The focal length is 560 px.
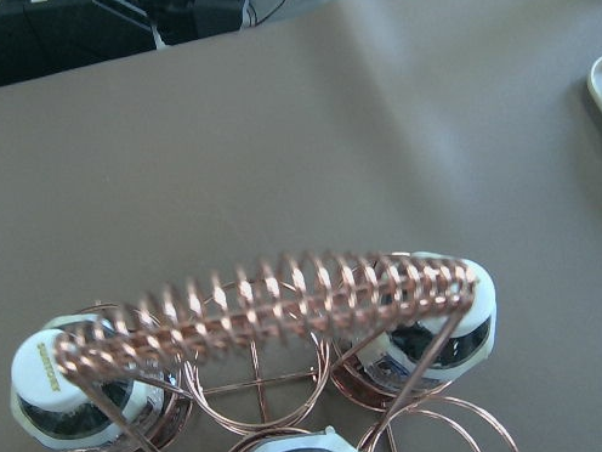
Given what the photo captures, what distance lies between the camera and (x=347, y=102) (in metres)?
0.535

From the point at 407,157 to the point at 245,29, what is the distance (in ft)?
0.679

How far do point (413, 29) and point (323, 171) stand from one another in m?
0.189

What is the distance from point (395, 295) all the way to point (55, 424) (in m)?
0.199

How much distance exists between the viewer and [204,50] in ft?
1.806

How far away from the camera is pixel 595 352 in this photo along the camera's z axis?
44.6 centimetres

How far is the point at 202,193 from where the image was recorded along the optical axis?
48.6 centimetres

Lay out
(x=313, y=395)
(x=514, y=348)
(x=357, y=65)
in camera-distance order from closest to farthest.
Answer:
(x=313, y=395)
(x=514, y=348)
(x=357, y=65)

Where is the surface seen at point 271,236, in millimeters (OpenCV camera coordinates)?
(-25, 9, 473)

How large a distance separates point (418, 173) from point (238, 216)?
0.537 ft

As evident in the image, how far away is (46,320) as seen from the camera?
43.3cm

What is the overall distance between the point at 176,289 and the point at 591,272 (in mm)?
341

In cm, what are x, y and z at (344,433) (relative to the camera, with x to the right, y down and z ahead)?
(3.2, 15.2, 41.1)

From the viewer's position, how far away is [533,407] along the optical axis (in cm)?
42.6

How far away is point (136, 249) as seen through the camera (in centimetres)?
46.1

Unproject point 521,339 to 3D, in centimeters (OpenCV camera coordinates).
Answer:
(17.2, 8.9, 44.8)

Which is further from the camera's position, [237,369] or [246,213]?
[246,213]

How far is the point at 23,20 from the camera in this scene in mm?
520

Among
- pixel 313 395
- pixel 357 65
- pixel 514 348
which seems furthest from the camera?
pixel 357 65

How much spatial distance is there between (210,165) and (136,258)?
0.105 meters

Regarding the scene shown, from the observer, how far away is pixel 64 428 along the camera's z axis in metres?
0.252

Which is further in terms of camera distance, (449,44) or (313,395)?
(449,44)

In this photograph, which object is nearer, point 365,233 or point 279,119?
point 365,233
